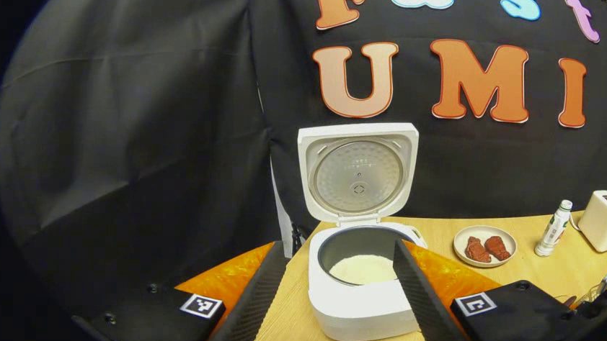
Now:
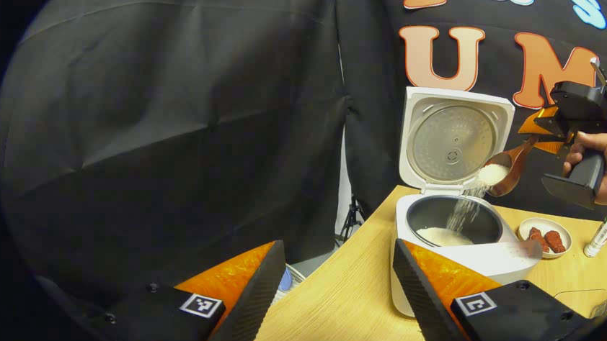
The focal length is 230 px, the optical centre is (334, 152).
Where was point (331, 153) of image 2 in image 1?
[261, 186]
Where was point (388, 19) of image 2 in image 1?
[303, 42]
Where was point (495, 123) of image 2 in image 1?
[399, 151]
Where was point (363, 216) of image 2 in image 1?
[307, 239]
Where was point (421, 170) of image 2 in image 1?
[330, 206]
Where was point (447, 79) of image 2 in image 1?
[363, 100]
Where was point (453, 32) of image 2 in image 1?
[365, 49]
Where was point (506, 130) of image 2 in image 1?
[413, 155]
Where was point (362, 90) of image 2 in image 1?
[282, 118]
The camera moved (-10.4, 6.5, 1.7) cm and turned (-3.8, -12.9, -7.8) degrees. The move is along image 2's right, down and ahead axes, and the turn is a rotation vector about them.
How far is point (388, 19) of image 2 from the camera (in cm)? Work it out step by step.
Match in image 1: (303, 42)
Lens distortion: too large to triangulate
Depth ≈ 81.4 cm
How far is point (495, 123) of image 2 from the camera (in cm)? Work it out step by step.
Match in image 1: (399, 151)
Lens distortion: too large to triangulate
Depth ≈ 38.7 cm
